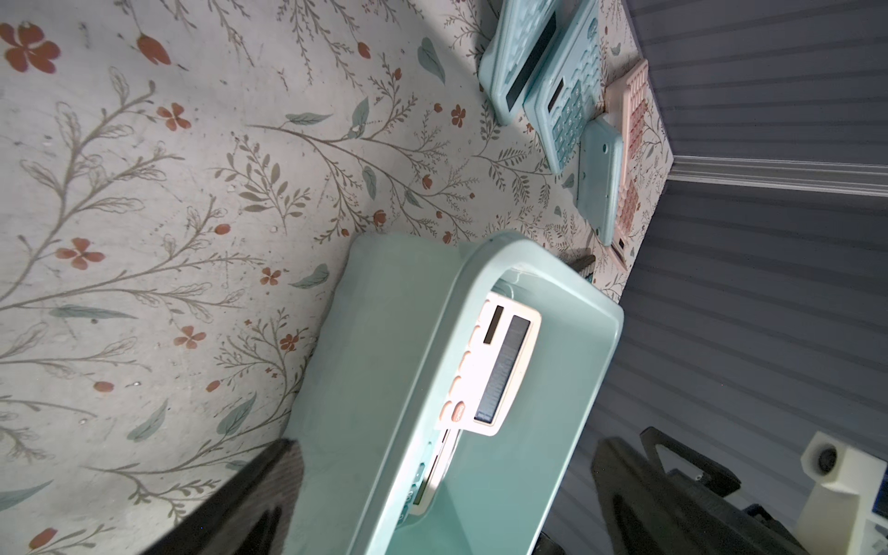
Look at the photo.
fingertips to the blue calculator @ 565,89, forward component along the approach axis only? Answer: 29.5cm
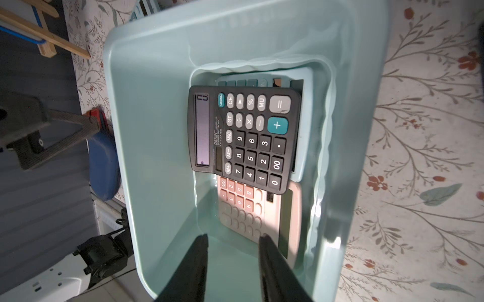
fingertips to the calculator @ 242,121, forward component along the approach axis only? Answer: 14.1cm
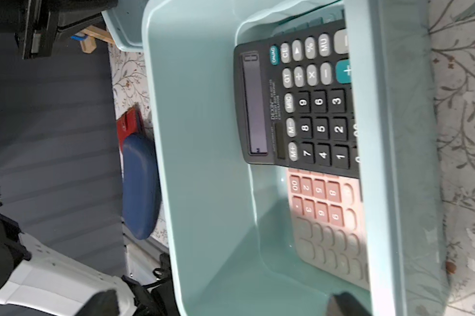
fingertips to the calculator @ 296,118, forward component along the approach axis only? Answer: 21.1cm
